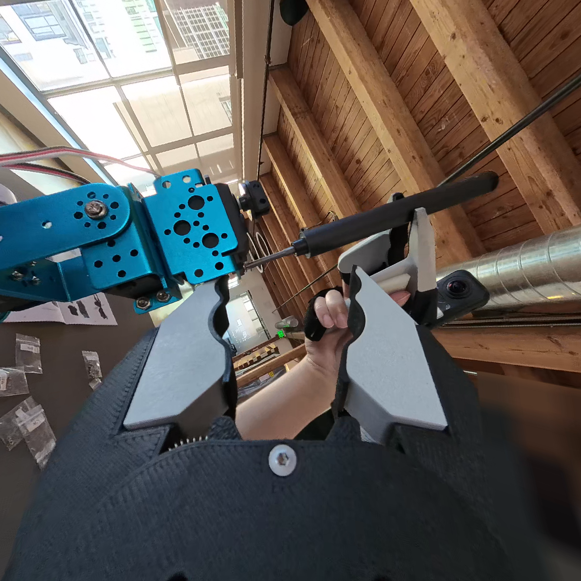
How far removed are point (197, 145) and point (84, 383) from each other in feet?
16.576

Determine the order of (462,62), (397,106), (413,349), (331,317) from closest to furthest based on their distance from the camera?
(413,349), (331,317), (462,62), (397,106)

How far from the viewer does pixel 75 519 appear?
46 millimetres

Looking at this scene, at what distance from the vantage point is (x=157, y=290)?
131 mm

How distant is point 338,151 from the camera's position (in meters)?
3.265

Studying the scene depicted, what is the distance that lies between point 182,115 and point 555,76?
14.081 feet

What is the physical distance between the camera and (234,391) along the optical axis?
0.079m

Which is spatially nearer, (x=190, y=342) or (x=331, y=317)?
(x=190, y=342)

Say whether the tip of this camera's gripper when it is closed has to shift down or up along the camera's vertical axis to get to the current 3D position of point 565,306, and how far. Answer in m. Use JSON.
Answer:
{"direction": "down", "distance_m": 0.110}

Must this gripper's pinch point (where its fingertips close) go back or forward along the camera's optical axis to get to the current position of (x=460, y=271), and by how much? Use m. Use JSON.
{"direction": "forward", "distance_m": 0.114}

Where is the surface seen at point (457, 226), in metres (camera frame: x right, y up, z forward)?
(1.396, 0.536, 2.043)

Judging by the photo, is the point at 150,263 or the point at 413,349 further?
the point at 150,263

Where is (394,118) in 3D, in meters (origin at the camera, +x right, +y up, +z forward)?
(0.905, 1.493, 2.116)

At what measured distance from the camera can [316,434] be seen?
12.718 ft

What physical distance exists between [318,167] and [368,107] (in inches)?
46.81

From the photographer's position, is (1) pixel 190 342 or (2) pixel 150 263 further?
(2) pixel 150 263

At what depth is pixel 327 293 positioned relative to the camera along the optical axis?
249mm

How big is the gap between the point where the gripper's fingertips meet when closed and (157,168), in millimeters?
5569

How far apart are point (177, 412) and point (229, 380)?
1.6 centimetres

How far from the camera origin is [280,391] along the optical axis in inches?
10.63

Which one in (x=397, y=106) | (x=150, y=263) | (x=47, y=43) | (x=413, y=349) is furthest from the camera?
(x=47, y=43)

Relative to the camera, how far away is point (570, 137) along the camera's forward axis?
4.540 feet

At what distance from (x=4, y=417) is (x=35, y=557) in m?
0.433

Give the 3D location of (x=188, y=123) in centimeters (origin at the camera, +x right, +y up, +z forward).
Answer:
(-165.5, 271.7, 396.1)

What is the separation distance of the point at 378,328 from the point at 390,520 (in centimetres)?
5.5

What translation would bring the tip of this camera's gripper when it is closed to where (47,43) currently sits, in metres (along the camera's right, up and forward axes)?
(-2.512, 2.536, 2.366)

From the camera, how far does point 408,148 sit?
2088 mm
